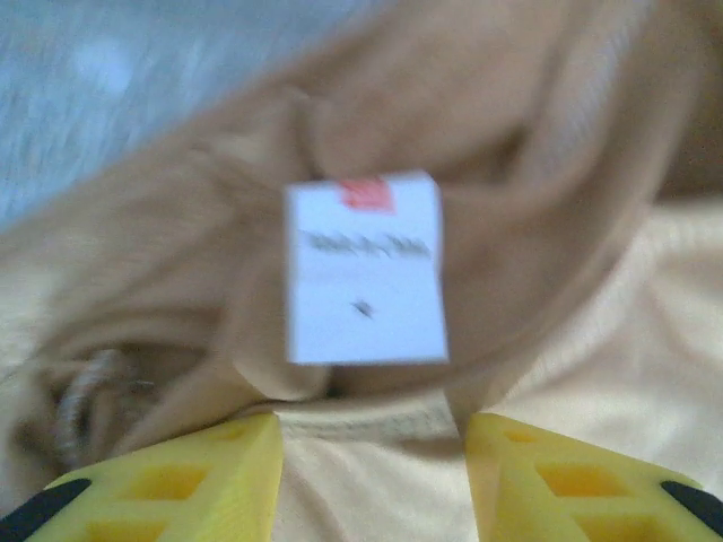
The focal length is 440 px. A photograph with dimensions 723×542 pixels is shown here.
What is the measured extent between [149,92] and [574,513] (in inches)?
4.06

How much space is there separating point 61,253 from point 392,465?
0.085 m

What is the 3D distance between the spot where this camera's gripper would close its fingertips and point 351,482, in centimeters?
1.8

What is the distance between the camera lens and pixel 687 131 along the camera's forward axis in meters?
0.103

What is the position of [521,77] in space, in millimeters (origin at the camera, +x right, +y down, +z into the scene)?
(35, -44, 99)

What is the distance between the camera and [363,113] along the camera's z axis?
0.096 m

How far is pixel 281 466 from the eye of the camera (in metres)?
0.095

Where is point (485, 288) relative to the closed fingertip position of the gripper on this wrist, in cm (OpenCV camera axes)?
(2.5, -3.1, 0.6)

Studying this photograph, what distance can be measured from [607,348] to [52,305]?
0.124m

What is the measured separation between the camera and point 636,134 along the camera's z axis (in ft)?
0.328

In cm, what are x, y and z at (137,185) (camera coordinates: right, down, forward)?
(-4.8, -1.8, 9.1)

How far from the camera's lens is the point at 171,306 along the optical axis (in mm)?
94

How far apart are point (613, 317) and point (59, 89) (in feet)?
0.424

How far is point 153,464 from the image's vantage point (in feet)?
0.230

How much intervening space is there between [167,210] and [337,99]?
4.3 centimetres

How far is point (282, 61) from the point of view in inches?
3.60

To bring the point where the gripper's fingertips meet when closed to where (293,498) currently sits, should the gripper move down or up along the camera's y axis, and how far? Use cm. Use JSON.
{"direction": "down", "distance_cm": 1.7}

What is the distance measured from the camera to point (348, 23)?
0.301ft

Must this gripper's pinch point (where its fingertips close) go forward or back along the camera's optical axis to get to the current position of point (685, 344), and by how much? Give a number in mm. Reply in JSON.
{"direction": "forward", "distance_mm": 18}

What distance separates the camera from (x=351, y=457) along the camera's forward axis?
3.99 inches

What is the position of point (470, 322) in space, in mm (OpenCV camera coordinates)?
(23, 11, 98)

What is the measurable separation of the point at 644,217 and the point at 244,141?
0.091 metres
